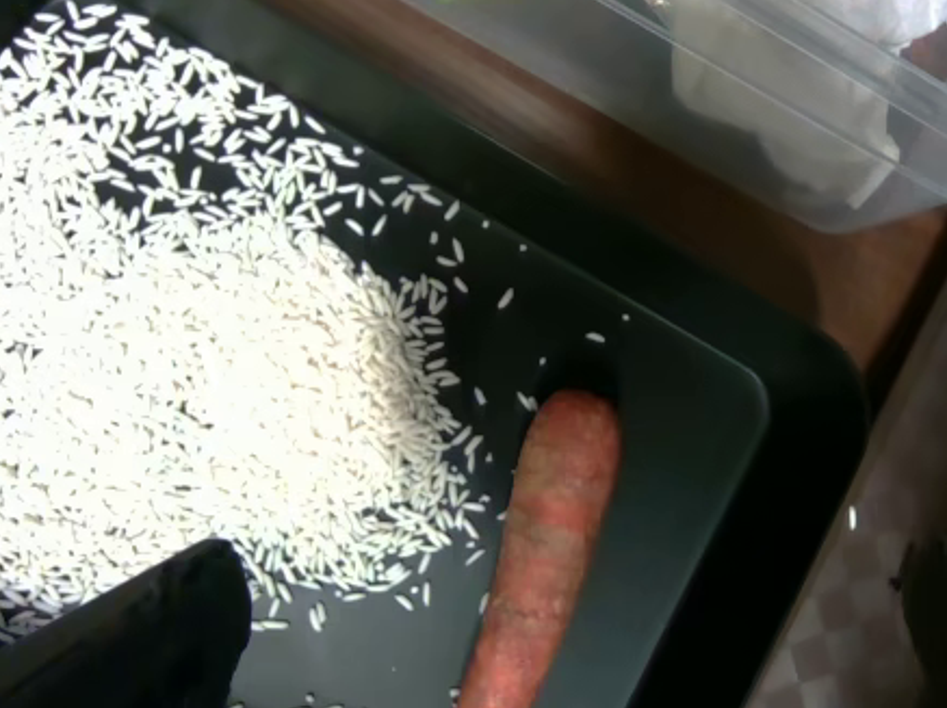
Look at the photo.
the black tray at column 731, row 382 left/right from fingers	2.0 inches right
gripper advance needed to reach the black tray	4.8 inches
